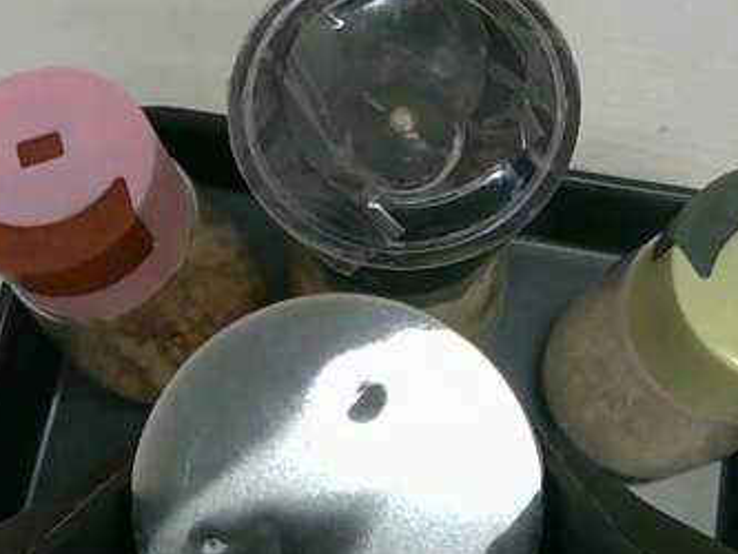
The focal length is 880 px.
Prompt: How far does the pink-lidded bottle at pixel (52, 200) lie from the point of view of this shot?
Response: 7.1 inches.

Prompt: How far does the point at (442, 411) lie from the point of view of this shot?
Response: 4.8 inches.

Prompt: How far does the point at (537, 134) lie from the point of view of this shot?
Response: 6.0 inches.

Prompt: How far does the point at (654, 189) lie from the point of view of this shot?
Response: 10.5 inches.

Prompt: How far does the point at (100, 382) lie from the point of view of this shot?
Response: 10.7 inches.

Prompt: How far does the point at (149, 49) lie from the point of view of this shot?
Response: 12.4 inches.

